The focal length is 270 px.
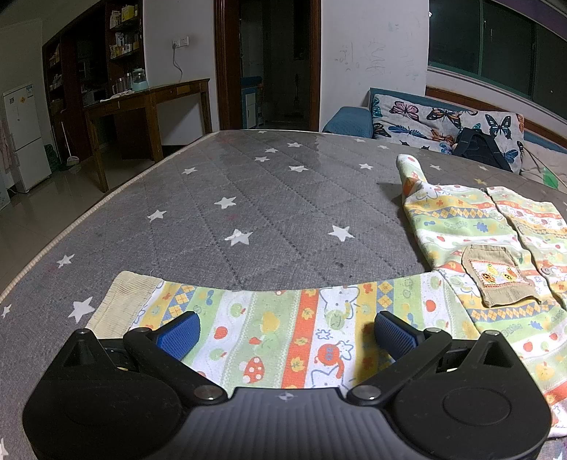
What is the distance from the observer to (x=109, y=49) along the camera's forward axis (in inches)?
86.21

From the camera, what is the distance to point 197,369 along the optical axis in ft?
0.413

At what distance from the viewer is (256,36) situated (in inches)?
138.62

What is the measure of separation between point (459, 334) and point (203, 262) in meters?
0.190

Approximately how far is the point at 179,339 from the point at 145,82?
2823mm

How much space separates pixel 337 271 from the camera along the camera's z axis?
19.6 centimetres

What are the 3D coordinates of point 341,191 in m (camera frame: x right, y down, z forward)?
(0.067, -0.046, 0.310)

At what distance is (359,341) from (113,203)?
1.096 feet

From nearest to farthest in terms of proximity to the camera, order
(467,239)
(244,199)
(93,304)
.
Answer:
(93,304) → (467,239) → (244,199)

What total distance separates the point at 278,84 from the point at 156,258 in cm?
416.7

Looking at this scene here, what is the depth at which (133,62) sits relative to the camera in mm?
2298

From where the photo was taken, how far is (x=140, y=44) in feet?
6.766

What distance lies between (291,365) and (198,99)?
8.432 feet

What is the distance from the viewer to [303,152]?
0.437 meters

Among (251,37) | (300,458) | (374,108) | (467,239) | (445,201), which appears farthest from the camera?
(251,37)

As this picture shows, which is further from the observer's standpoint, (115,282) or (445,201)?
(445,201)

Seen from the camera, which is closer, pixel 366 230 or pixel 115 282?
pixel 115 282

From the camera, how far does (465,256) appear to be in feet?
0.626

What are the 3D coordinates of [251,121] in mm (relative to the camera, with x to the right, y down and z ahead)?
(-421, -1409, 3312)

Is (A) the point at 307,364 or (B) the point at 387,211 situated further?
(B) the point at 387,211

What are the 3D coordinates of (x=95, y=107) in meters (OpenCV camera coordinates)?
(-1.508, -1.015, 1.630)

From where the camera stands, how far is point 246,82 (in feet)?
9.380

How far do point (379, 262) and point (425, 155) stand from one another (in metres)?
0.368
